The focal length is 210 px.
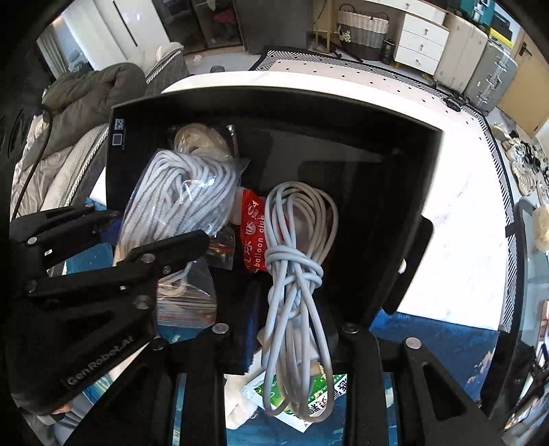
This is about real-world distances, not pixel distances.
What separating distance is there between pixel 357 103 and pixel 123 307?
0.148 m

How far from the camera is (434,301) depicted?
0.403 ft

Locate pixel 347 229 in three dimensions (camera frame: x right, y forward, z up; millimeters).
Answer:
(46, 146, 6)

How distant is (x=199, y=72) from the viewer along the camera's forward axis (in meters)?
1.161

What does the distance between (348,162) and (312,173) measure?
0.028 metres

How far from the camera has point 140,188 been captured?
0.110m

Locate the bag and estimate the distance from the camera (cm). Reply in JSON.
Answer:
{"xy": [178, 196], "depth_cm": 11.4}

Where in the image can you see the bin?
(411, 191)

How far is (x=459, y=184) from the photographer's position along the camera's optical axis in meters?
0.149

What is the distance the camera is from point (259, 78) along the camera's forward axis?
0.689 ft

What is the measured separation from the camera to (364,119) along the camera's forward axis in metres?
0.103

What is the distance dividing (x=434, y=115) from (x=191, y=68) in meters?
1.904

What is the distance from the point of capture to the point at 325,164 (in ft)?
0.486

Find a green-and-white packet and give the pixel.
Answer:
(313, 401)

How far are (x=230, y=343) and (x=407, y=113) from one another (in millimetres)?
268

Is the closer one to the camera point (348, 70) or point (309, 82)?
point (309, 82)

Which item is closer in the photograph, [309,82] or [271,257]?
[271,257]

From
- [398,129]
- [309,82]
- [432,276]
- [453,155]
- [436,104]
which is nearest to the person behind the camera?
[398,129]

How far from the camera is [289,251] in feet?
0.334

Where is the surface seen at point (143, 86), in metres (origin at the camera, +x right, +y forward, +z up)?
(-0.561, 0.530, 0.605)
